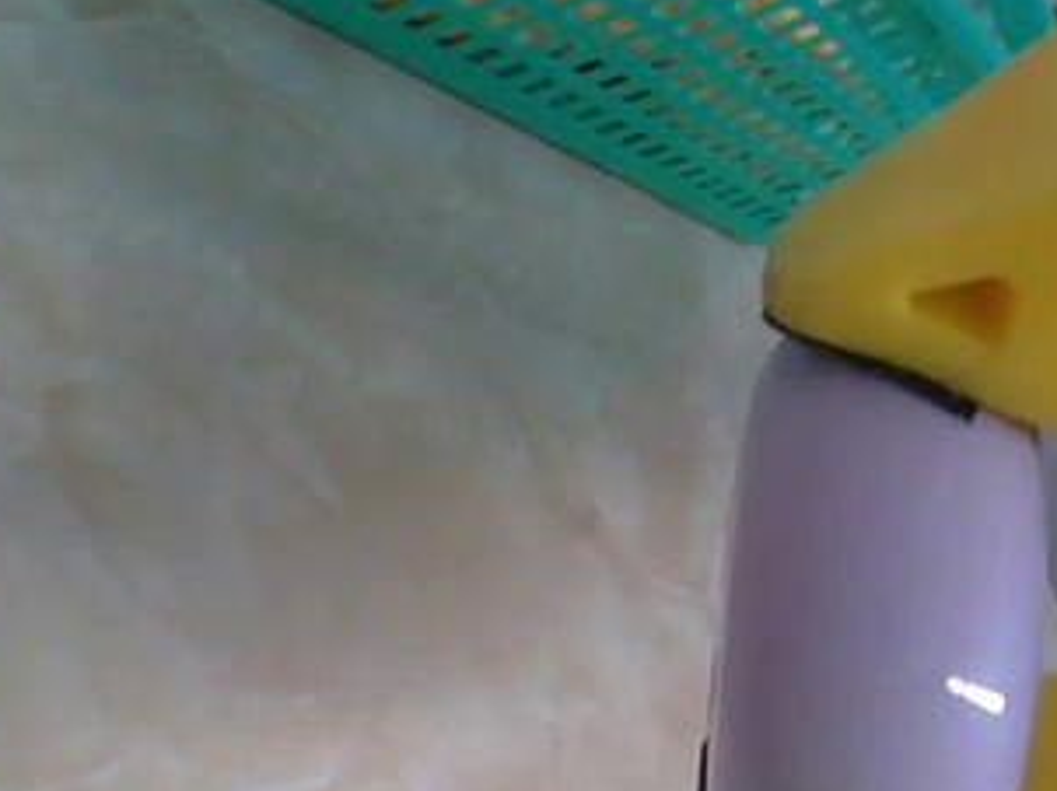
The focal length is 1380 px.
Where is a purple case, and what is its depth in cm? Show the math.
Location: (880, 649)
Edges: (724, 637), (1040, 677)
Apparent size = sqrt((1040 - 724)^2 + (677 - 637)^2) = 319 px
Actual size: about 2.0 cm
Depth = focal length * actual size / apparent size = 1380 * 2.0 / 319 = 8.7 cm
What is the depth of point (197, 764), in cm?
18.9
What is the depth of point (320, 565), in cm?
22.5
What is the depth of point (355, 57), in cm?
29.5
